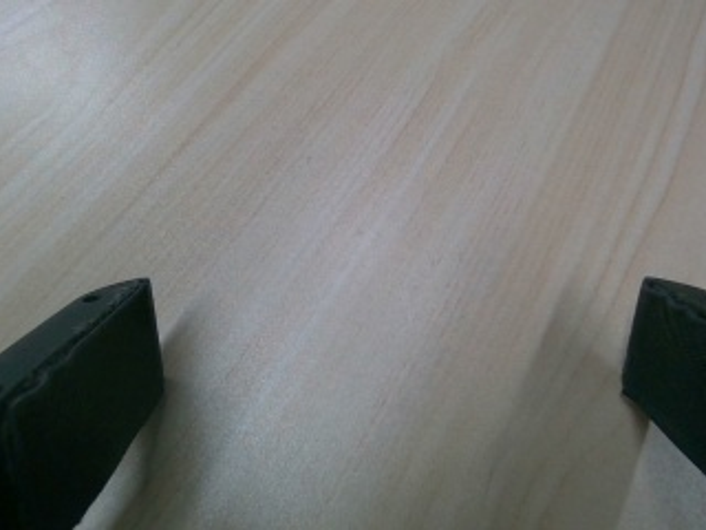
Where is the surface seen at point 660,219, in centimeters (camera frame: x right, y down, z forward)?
(7.5, -1.1, 11.7)

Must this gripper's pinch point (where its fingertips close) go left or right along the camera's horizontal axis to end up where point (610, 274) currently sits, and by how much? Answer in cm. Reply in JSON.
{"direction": "right", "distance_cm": 5.1}

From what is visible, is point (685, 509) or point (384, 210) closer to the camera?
point (685, 509)

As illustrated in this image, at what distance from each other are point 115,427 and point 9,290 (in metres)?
0.055

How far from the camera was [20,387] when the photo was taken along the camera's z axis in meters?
0.057

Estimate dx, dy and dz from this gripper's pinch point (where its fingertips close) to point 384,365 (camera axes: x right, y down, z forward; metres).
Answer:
(-0.001, 0.013, -0.014)

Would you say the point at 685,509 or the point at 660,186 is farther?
the point at 660,186

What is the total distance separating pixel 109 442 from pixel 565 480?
0.081 metres

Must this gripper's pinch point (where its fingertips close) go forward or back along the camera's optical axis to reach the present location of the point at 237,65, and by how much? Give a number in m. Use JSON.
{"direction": "forward", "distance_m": 0.025}

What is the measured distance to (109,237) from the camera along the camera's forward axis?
0.112 meters

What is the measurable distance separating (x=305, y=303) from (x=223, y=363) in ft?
0.070

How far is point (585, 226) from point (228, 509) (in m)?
0.100

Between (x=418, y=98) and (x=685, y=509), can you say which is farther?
(x=418, y=98)

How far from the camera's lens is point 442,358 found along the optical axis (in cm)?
10.1

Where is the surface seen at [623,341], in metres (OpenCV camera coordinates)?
(0.058, 0.016, 0.103)

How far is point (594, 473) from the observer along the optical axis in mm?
91

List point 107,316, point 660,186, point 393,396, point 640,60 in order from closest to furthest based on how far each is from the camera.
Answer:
point 107,316 < point 393,396 < point 660,186 < point 640,60

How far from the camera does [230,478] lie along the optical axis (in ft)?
0.294

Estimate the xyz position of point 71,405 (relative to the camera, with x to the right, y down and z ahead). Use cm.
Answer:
(-3.8, 1.9, 6.4)

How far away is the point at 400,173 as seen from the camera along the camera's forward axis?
122 millimetres

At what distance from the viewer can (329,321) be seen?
0.104 m

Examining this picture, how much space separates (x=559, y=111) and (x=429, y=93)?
0.036 meters

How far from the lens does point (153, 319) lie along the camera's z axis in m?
0.084

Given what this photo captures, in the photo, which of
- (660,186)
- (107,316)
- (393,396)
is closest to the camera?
(107,316)

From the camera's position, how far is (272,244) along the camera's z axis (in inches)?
4.42

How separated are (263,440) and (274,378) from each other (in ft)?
0.040

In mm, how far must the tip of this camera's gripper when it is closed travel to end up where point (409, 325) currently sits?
12
